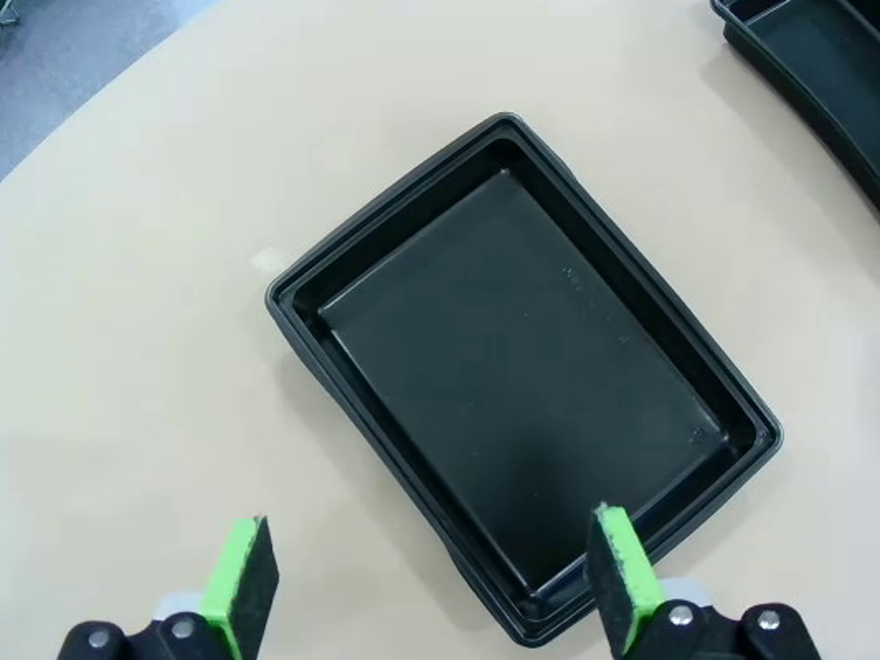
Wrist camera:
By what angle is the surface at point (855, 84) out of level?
0 degrees

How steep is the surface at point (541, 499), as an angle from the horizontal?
1 degree

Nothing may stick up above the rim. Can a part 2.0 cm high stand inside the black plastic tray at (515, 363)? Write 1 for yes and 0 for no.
1

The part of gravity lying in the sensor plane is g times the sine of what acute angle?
13 degrees

